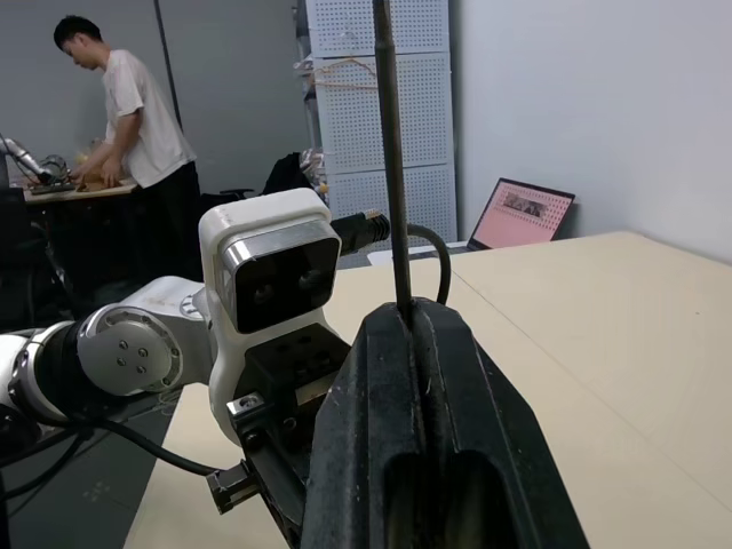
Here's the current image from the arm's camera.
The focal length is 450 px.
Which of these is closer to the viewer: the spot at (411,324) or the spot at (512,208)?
The spot at (411,324)
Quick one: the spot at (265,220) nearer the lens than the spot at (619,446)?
Yes
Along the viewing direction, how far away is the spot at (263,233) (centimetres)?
15.1 cm
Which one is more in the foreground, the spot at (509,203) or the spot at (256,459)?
The spot at (256,459)
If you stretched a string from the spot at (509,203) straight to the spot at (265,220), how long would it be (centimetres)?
97.7 cm
